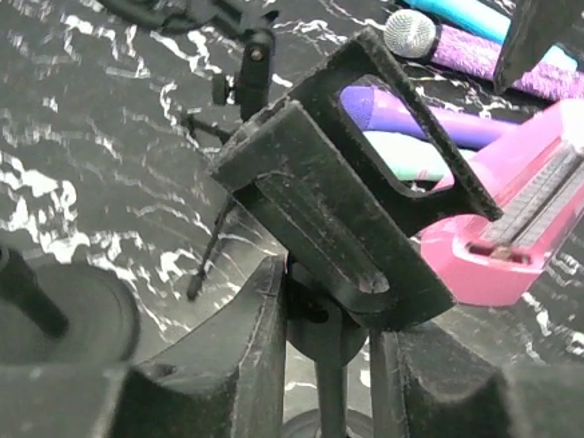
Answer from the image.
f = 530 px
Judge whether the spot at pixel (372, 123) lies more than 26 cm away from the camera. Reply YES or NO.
YES
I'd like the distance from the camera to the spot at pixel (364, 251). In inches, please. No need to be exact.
4 in
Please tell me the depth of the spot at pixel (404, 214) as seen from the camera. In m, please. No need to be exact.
0.11 m
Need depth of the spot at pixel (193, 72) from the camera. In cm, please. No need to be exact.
54 cm
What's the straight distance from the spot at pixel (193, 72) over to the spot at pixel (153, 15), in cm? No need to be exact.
29 cm
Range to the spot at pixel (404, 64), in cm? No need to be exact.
58 cm
